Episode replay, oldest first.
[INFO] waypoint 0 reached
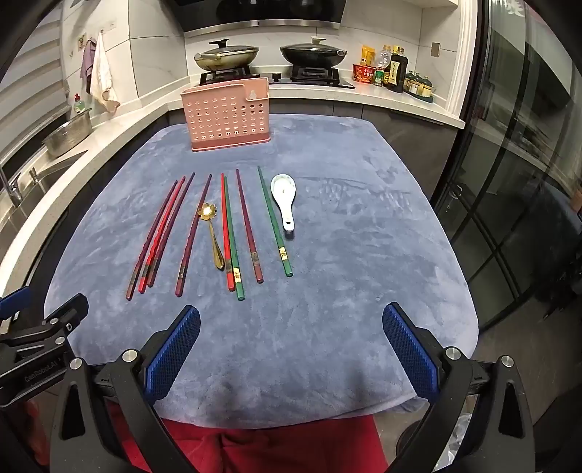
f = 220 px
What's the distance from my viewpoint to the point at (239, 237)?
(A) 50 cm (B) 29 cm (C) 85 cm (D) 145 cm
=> B
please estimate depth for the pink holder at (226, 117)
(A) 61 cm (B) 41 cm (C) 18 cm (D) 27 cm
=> B
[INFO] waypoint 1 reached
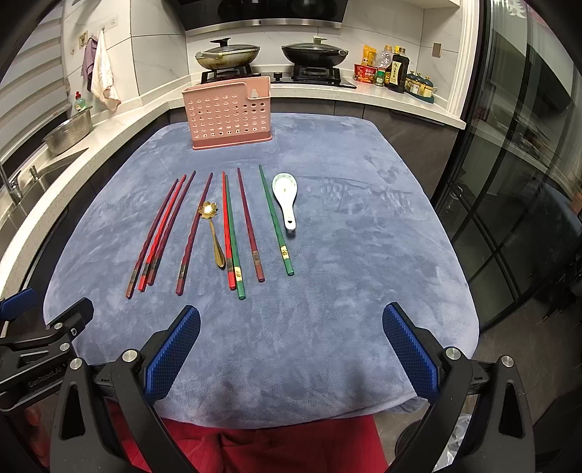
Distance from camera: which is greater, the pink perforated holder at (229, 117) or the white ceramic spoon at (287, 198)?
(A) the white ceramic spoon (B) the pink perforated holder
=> B
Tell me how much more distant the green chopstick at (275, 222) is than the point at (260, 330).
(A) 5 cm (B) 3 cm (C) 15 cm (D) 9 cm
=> D
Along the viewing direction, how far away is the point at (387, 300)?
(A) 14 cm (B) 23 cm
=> B
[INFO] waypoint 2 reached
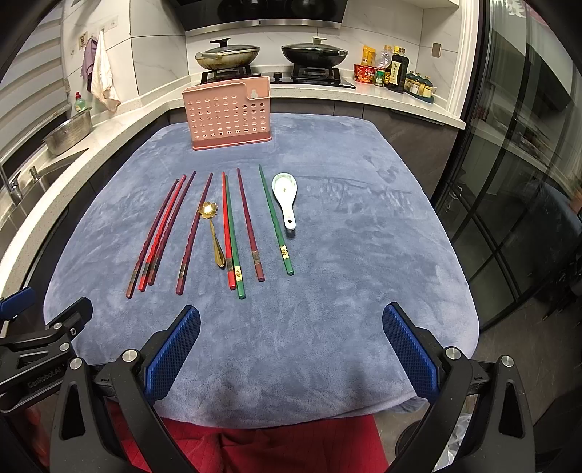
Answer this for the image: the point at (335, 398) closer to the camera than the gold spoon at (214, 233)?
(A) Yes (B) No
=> A
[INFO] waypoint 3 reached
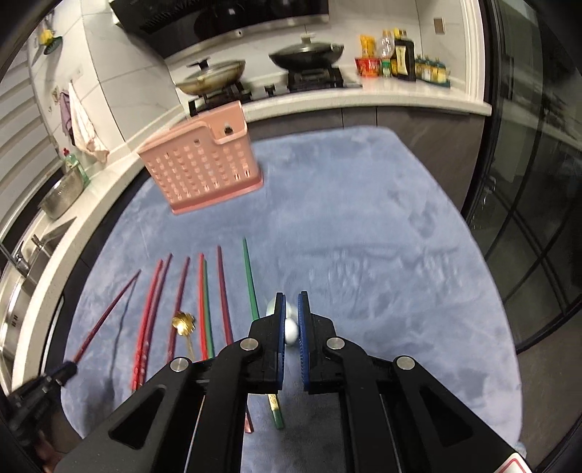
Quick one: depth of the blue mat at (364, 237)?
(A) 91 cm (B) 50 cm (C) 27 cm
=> C
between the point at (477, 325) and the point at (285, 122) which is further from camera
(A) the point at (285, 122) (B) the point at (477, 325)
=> A
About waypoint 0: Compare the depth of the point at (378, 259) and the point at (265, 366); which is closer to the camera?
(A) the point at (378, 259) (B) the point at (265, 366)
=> B
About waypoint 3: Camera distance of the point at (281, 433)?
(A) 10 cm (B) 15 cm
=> B
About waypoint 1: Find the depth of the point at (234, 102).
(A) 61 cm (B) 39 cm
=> B
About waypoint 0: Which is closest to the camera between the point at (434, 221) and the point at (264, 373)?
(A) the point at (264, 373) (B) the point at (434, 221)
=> A
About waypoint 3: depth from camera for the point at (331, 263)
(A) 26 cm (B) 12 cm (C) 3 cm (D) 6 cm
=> A
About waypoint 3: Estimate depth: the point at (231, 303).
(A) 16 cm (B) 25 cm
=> B
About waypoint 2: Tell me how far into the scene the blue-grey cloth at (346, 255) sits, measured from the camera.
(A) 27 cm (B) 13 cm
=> A
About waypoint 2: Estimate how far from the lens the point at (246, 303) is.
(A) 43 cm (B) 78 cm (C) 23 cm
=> C
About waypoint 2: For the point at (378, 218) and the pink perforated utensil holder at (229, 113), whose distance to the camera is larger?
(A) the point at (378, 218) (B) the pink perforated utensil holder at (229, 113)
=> B
